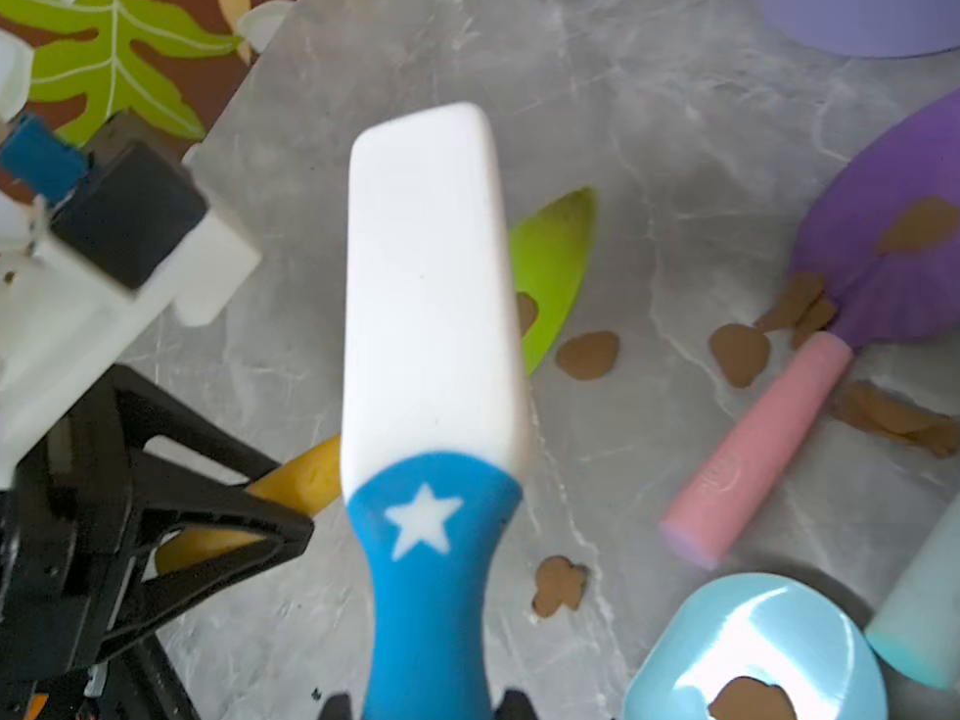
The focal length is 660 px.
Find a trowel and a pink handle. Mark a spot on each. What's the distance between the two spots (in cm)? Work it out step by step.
Trowel: at (755, 625), depth ≈ 24.8 cm
Pink handle: at (736, 478), depth ≈ 24.8 cm
Offset in the image plane ≈ 5.2 cm
Depth offset = 24.8 - 24.8 = 0.0 cm
Total distance = √(offset in the image plane² + depth offset²) = √(5.2² + 0.0²) = 5.2 cm
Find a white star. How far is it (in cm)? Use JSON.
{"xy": [423, 515], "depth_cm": 10.1}
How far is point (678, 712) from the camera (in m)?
0.255
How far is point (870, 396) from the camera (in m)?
0.256
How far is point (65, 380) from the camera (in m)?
0.170
